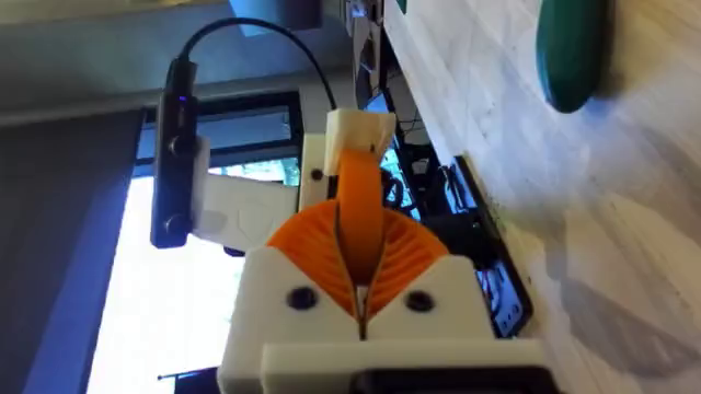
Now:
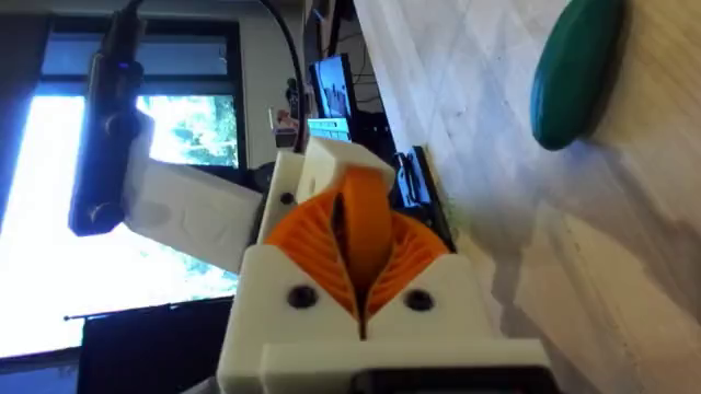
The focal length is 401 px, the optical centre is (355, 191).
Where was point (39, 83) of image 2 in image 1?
[135, 166]
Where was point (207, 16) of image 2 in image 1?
[271, 90]
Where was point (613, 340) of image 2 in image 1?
[666, 294]
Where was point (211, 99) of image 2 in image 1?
[279, 162]
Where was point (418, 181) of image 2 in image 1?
[463, 188]
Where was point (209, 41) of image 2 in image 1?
[274, 111]
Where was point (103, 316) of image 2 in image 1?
[191, 375]
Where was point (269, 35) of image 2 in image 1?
[327, 98]
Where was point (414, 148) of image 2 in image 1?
[455, 158]
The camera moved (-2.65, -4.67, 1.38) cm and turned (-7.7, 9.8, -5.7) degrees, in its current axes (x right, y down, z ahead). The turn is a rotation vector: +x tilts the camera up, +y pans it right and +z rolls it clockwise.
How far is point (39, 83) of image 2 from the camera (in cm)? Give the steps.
In image 1: (135, 166)
Lens distortion: small
With the camera's turn undone = (135, 166) rotated by (7.7, -9.8, 5.7) degrees = (36, 76)
Parallax in y = 76 - 83 = -7 px, too small to triangulate
Depth by eye ≈ 266.5 cm
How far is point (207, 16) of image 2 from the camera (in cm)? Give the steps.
In image 1: (271, 90)
Lens distortion: small
With the camera's turn undone = (271, 90) rotated by (7.7, -9.8, 5.7) degrees = (205, 11)
Parallax in y = 11 - 16 = -5 px, too small to triangulate
Depth by eye ≈ 301.9 cm
